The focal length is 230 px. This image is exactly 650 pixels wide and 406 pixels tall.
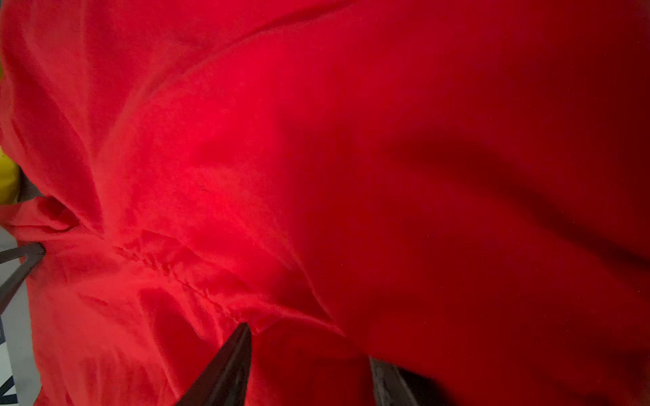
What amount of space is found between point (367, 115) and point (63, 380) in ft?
1.287

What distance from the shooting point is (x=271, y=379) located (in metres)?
0.104

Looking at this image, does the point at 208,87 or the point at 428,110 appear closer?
the point at 428,110

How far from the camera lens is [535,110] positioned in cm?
6.5

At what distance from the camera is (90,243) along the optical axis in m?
0.187

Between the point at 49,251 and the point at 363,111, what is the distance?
33.9 centimetres

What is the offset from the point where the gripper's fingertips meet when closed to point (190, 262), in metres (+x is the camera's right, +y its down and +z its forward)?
(-0.065, -0.021, 0.030)

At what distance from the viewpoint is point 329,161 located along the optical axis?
8.4cm

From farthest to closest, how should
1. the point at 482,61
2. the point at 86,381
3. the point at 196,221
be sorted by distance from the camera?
the point at 86,381 > the point at 196,221 > the point at 482,61

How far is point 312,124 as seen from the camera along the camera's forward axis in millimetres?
83

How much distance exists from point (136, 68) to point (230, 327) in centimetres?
13.2

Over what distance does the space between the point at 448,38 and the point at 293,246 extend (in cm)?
8.4

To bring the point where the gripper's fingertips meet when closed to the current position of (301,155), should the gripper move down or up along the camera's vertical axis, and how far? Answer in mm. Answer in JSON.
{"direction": "up", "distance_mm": 68}

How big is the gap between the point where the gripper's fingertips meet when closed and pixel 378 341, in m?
0.029

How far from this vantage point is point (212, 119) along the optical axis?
9.7 centimetres

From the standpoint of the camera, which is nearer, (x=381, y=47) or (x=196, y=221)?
(x=381, y=47)

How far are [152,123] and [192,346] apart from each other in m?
0.117

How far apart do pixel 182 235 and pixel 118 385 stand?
151 mm

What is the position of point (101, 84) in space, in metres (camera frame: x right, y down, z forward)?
(-0.115, -0.062, 0.125)

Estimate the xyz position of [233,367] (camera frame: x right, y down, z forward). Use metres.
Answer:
(-0.027, 0.052, 0.077)

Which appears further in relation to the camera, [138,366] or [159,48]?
[138,366]

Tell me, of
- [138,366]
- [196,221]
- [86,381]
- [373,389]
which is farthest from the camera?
[86,381]

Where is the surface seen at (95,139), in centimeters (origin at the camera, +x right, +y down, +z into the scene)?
(-12.7, -3.6, 13.4)

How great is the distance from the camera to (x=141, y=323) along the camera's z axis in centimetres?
15.6

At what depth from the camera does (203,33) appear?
0.094 m

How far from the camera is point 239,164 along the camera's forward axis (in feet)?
0.303

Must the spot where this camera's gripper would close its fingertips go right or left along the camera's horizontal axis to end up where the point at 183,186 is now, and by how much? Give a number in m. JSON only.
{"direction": "left", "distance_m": 0.061}
